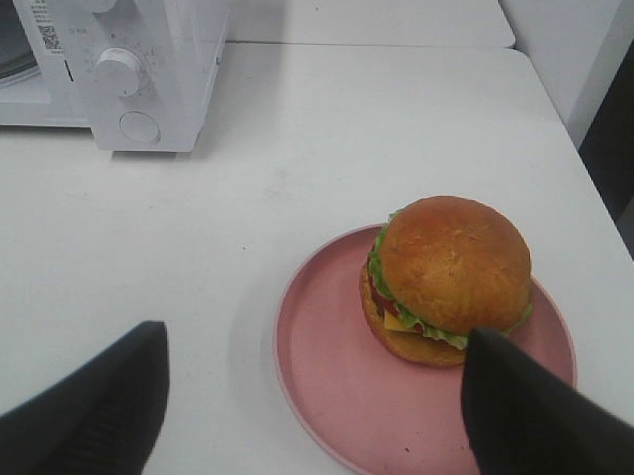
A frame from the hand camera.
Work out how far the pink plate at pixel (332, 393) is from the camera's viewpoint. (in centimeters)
Somewhere near 35.3 centimeters.
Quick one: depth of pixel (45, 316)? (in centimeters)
Estimated at 40.7 centimeters.
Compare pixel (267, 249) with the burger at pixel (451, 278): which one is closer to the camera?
Closer: the burger at pixel (451, 278)
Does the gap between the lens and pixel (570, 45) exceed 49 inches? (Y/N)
N.
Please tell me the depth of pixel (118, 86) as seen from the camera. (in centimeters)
About 44.5 centimeters from the camera.
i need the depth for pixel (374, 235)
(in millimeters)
Depth: 419 millimeters.
